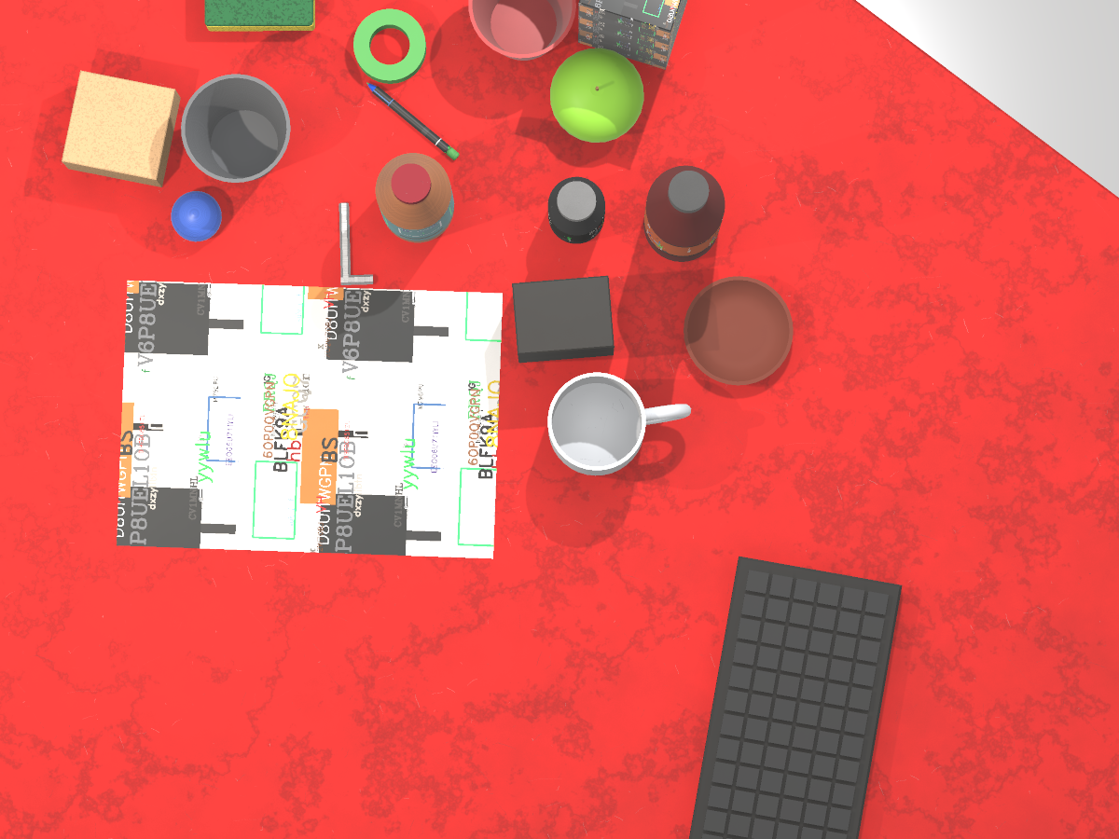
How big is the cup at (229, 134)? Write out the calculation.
Real size ≈ 8.3 cm
Opposite edges: (197, 166), (273, 91)
Size in the image = √((273 − 197)² + (166 − 91)²) = 107 px
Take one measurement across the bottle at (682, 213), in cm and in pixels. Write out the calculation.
Real size ≈ 5.9 cm
Opposite edges: (645, 206), (721, 221)
Size in the image = √((721 − 645)² + (221 − 206)²) = 77 px
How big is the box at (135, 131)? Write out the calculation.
Real size ≈ 8.1 cm
Opposite edges: (70, 118), (172, 139)
Size in the image = √((172 − 70)² + (139 − 118)²) = 104 px
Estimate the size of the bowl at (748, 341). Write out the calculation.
Real size ≈ 8.5 cm
Opposite edges: (699, 292), (776, 368)
Size in the image = √((776 − 699)² + (368 − 292)²) = 108 px
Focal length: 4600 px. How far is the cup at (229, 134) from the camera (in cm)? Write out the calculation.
Depth = focal length × real size ÷ size in the image = 4600 × 8.3 ÷ 107 = 356.8 cm
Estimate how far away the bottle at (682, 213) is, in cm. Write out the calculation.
Depth = focal length × real size ÷ size in the image = 4600 × 5.9 ÷ 77 = 352.5 cm
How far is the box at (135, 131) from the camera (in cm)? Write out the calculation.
Depth = focal length × real size ÷ size in the image = 4600 × 8.1 ÷ 104 = 358.3 cm
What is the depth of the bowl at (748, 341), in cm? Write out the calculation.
Depth = focal length × real size ÷ size in the image = 4600 × 8.5 ÷ 108 = 362.0 cm
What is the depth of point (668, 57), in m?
3.596
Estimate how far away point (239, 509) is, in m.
3.621
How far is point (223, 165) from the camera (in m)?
3.635
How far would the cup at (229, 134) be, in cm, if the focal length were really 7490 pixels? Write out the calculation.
Depth = focal length × real size ÷ size in the image = 7490 × 8.3 ÷ 107 = 581.0 cm
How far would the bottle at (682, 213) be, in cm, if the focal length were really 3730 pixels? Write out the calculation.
Depth = focal length × real size ÷ size in the image = 3730 × 5.9 ÷ 77 = 285.8 cm
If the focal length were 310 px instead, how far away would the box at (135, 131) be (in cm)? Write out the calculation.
Depth = focal length × real size ÷ size in the image = 310 × 8.1 ÷ 104 = 24.1 cm
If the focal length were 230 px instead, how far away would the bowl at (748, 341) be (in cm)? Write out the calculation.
Depth = focal length × real size ÷ size in the image = 230 × 8.5 ÷ 108 = 18.1 cm
